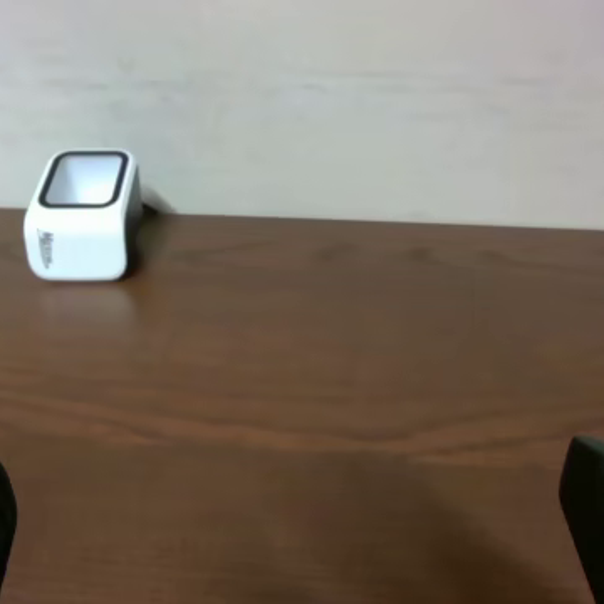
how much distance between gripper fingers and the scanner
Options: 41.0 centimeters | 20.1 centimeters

41.0 centimeters

